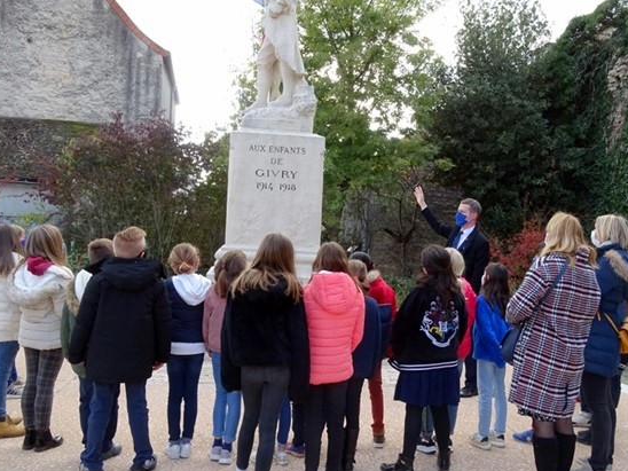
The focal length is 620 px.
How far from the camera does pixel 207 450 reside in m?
4.62

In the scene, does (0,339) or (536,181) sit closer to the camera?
(0,339)

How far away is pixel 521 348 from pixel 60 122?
21.5 meters

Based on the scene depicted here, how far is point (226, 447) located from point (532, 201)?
15163mm

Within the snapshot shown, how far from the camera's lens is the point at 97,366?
3.90 metres

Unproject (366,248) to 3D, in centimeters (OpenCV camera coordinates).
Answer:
(161, 39, 1925)

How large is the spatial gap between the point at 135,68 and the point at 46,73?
318 cm

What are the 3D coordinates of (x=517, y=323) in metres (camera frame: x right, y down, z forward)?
(1.27, 0.55, 3.90)

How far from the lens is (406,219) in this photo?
19238mm

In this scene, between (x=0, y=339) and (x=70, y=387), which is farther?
(x=70, y=387)

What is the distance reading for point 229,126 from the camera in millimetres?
17786

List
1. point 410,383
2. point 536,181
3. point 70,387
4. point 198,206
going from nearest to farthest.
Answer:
1. point 410,383
2. point 70,387
3. point 198,206
4. point 536,181

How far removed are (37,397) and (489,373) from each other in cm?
343

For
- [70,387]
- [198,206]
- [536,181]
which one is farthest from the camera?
[536,181]

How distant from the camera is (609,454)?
14.5ft

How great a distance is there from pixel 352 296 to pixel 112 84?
2182 cm

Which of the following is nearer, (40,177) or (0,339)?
(0,339)

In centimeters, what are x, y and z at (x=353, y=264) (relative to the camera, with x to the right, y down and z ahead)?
(28, 20, 442)

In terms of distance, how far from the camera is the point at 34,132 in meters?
21.0

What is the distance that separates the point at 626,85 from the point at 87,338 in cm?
1619

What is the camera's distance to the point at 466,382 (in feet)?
21.6

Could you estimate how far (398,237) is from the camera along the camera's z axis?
19.1m

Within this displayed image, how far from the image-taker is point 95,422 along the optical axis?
3.98m
